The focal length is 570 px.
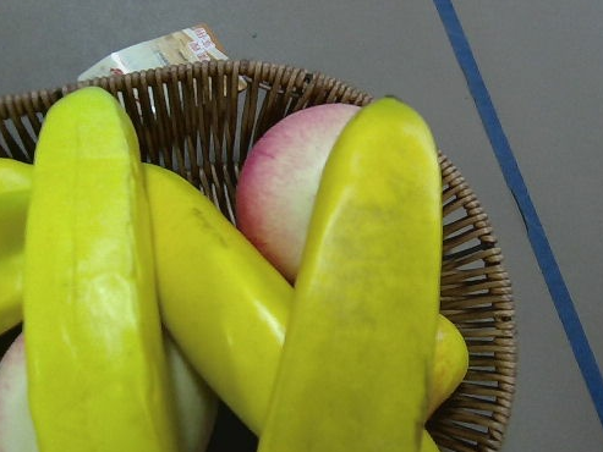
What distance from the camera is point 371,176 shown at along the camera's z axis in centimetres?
15.4

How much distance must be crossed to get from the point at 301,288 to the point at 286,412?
0.031 metres

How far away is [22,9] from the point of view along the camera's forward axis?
28.8 cm

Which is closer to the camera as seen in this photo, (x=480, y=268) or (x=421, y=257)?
(x=421, y=257)

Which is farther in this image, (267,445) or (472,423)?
(472,423)

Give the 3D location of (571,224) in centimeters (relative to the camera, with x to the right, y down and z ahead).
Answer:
(14.8, -0.1, 30.8)

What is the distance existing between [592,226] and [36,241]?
277 millimetres

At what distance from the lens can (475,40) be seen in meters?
0.323

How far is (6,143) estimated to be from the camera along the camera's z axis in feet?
0.783

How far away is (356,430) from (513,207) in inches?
8.10

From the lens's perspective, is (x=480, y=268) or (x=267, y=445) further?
(x=480, y=268)

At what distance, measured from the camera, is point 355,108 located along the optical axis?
0.731 ft

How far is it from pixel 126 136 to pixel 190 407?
9.6 centimetres

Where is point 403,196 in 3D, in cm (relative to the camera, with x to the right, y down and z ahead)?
(2.7, -0.8, 15.3)

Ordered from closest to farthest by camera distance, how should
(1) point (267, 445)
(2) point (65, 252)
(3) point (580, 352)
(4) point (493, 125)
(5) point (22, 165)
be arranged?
(1) point (267, 445) → (2) point (65, 252) → (5) point (22, 165) → (3) point (580, 352) → (4) point (493, 125)

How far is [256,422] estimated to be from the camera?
165mm

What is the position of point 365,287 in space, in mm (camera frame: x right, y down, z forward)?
(16, 16, 144)

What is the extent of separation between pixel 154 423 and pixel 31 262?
0.198ft

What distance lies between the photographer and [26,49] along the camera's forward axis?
284 mm

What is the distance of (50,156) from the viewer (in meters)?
0.190

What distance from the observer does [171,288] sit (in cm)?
18.7

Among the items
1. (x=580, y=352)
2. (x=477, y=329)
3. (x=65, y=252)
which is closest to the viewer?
(x=65, y=252)

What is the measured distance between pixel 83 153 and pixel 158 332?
0.067 meters
